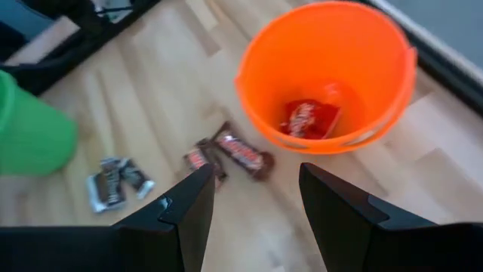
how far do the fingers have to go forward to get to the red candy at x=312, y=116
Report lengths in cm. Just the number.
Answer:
19.8
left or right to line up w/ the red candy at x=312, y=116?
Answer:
right
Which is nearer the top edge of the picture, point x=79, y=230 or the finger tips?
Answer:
the finger tips
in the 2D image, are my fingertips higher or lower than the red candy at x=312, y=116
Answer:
lower
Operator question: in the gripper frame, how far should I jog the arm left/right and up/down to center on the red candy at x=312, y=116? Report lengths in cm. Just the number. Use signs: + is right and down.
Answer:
[7.8, 3.0]
